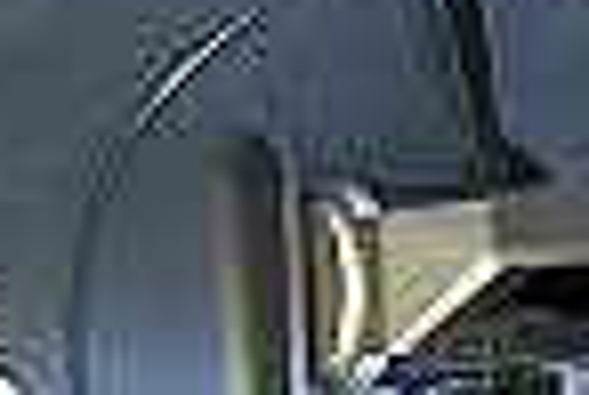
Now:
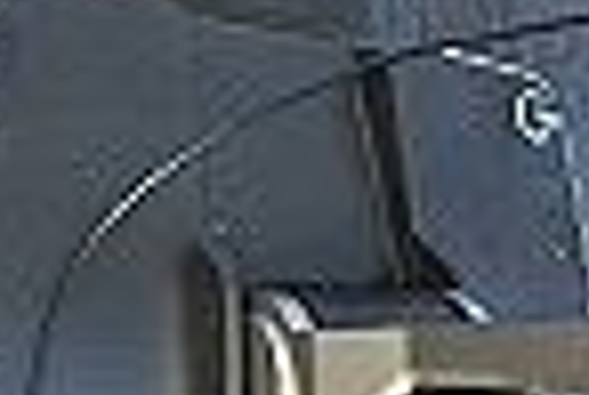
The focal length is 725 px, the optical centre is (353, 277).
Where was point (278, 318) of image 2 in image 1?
[342, 204]
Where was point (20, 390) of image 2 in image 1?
[63, 282]
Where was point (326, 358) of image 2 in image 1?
[397, 244]
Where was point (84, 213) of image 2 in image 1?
[131, 92]
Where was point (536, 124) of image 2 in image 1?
out of view
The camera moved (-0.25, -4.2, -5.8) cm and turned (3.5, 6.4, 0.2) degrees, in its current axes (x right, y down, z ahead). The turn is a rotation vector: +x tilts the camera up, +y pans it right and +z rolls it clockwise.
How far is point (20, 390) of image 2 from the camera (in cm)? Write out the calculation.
In image 1: (63, 282)
Lens distortion: small
Corrected for the turn = (63, 282) rotated by (-3.5, -6.4, -0.2) degrees = (-37, 329)
Shift in y = 329 - 390 = -61 px
Pixels from centre = 329 - 277 = 52 px
Depth = (focal length * move down - pixels from centre * move ahead) / shift = (725 * (-4.2) - 52 * (-5.8)) / (-61) = (-3045 - (-301.6)) / (-61) = -2743.4 / (-61) = 45.0 cm
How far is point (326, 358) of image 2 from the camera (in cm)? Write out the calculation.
In image 1: (397, 244)
Lens distortion: small
Corrected for the turn = (397, 244) rotated by (-3.5, -6.4, -0.2) degrees = (316, 288)
Shift in y = 288 - 358 = -70 px
Pixels from centre = 288 - 277 = 11 px
Depth = (focal length * move down - pixels from centre * move ahead) / shift = (725 * (-4.2) - 11 * (-5.8)) / (-70) = (-3045 - (-63.8)) / (-70) = -2981.2 / (-70) = 42.6 cm
